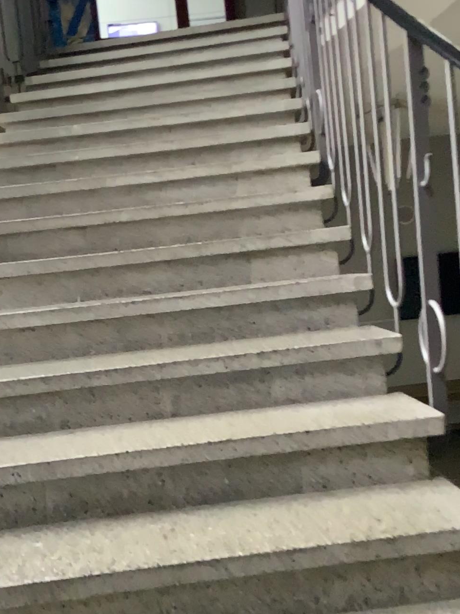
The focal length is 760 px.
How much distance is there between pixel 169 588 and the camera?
1.44 meters

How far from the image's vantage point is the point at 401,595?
1499mm

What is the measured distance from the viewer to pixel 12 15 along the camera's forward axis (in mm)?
4533

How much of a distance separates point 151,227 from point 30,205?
1.83ft

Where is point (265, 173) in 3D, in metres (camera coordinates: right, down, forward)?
(0.15, -0.55, 3.16)

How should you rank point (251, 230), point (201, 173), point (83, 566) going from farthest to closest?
point (201, 173) → point (251, 230) → point (83, 566)

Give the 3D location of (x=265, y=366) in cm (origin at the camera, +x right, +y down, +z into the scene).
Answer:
(10, 16, 206)

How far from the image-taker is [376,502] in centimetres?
166

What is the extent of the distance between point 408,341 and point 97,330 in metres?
0.94

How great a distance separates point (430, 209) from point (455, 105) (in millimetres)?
275

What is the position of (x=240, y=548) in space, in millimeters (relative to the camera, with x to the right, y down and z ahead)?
(22, 486, 1493)

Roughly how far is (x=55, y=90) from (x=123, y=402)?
299cm

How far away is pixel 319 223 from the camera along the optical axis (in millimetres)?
2845

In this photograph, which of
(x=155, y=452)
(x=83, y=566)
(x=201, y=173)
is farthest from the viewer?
(x=201, y=173)

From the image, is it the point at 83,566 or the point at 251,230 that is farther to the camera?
the point at 251,230

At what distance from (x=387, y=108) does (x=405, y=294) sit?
510mm

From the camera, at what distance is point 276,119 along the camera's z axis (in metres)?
3.68

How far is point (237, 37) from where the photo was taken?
194 inches

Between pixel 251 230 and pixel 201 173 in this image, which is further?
pixel 201 173

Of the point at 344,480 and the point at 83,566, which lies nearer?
the point at 83,566

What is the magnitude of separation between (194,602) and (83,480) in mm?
426

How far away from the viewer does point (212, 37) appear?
502 cm

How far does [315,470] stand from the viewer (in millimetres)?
1775
